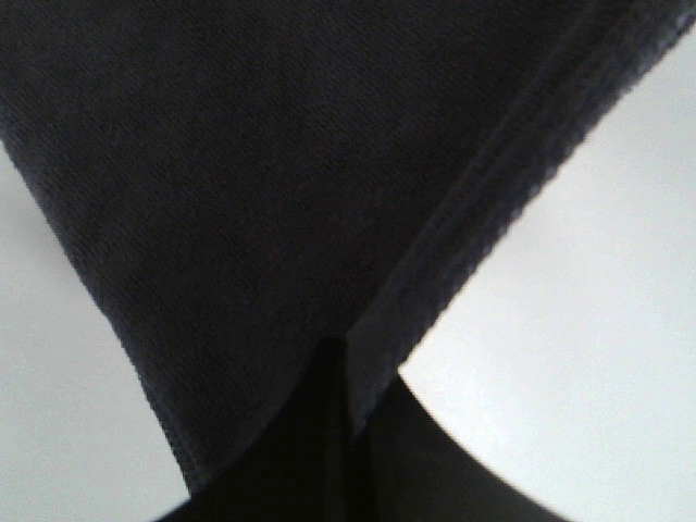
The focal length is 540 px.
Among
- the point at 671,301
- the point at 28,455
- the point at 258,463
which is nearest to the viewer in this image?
the point at 258,463

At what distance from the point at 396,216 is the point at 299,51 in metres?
0.044

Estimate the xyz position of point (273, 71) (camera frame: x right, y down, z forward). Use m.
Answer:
(-0.016, -0.037, 0.121)

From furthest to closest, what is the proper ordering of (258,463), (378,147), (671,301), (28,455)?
(671,301), (28,455), (378,147), (258,463)

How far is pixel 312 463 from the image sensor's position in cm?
7.1

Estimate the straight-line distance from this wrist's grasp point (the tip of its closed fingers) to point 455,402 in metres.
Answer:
0.096

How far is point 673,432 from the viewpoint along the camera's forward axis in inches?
8.63

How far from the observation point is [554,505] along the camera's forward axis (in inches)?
8.58

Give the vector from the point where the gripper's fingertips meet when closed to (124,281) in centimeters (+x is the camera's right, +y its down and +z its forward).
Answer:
(-5.0, -2.2, 0.0)

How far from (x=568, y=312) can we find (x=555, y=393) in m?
0.032

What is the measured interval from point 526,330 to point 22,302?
0.173m

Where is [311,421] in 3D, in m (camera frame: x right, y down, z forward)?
(-0.005, 0.028, 0.083)

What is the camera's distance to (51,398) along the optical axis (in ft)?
0.590

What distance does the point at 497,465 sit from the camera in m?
0.210

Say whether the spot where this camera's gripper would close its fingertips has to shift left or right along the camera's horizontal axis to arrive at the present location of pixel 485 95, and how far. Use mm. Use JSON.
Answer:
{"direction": "right", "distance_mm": 28}

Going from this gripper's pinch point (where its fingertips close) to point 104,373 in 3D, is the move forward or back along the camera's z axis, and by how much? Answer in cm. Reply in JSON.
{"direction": "forward", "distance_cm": 6.0}

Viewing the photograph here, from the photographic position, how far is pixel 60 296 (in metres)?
0.173

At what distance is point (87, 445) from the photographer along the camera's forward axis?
7.28 inches

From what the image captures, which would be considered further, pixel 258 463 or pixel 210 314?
pixel 210 314

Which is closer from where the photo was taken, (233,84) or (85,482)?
(233,84)

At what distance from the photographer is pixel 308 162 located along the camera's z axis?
117mm

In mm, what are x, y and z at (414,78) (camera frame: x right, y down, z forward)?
(14, -33, 112)

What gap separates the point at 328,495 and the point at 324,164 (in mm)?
69

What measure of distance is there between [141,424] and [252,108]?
12.4 cm

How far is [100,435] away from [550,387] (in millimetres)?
164

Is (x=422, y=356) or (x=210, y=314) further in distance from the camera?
(x=422, y=356)

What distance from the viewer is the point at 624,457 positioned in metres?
0.218
